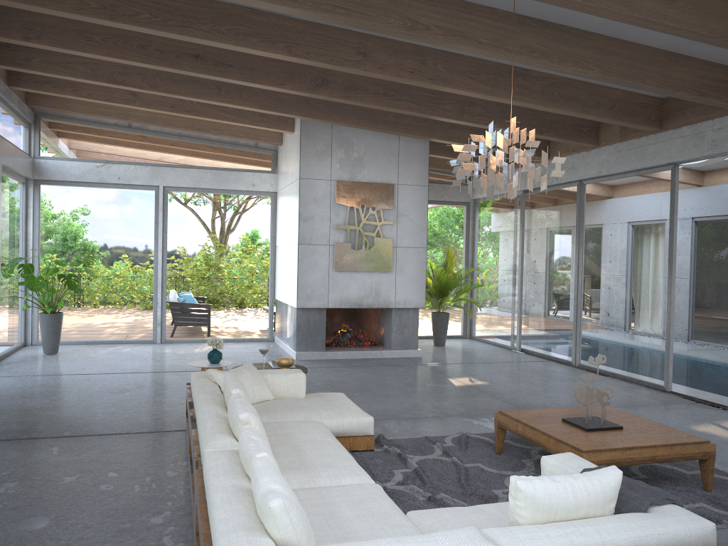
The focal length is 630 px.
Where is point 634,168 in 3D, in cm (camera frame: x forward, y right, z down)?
(800, 343, -133)

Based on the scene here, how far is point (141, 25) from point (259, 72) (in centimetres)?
170

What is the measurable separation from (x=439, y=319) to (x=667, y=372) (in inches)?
167

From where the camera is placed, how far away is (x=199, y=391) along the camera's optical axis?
4.62 meters

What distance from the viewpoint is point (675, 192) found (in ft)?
24.7

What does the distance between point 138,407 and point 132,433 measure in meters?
0.91

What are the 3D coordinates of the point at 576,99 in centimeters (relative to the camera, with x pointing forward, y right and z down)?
(718, 242, -197)

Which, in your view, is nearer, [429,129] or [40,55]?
[40,55]

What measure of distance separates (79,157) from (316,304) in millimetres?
4731

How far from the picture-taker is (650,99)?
747cm

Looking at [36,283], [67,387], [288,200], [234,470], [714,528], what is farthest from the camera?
[288,200]

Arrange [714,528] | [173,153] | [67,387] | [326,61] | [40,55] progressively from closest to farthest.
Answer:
[714,528]
[326,61]
[67,387]
[40,55]
[173,153]

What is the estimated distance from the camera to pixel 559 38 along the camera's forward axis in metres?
5.75

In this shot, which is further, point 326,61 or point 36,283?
point 36,283

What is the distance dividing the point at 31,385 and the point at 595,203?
762 cm

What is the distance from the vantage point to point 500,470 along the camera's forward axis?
4539 mm

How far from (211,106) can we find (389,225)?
3.18 m

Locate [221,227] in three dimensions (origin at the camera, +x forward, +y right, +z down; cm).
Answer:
(1106, -250, -80)

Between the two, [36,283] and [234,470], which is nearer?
[234,470]

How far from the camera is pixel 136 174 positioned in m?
10.6

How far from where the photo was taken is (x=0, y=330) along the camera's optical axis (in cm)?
883

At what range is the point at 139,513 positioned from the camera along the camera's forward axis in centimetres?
367

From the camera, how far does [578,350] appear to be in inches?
365
